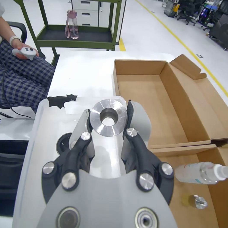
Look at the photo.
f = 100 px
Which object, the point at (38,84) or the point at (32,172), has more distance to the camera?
point at (38,84)
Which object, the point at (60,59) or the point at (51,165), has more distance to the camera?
point at (60,59)
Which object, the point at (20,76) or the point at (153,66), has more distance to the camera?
point at (20,76)
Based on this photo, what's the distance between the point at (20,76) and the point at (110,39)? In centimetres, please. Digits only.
82.0
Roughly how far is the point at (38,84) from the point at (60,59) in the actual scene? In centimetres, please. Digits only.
18.0
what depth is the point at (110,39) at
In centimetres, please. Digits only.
94.2
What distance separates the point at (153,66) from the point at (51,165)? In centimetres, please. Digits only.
45.5
